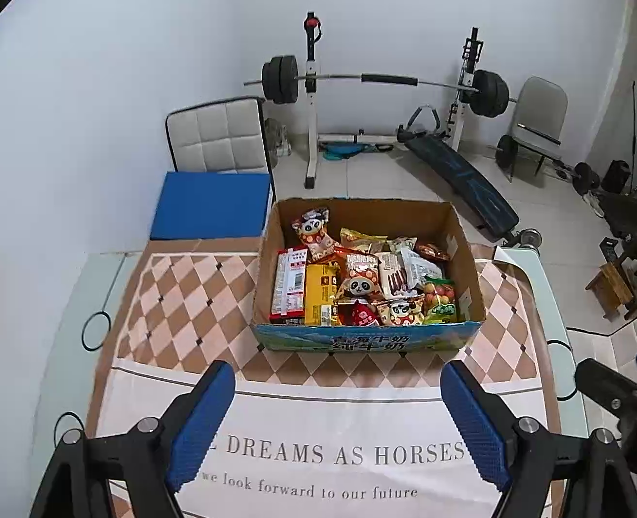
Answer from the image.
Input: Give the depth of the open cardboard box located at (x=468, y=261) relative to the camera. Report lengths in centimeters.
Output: 44.0 cm
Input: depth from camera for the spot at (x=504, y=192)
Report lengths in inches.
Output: 71.4 in
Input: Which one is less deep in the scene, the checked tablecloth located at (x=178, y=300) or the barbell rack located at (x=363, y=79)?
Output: The checked tablecloth
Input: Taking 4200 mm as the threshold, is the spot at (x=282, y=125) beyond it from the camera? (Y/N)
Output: N
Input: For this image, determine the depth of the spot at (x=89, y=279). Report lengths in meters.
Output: 0.598 m
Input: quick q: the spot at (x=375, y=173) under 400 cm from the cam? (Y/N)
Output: Y
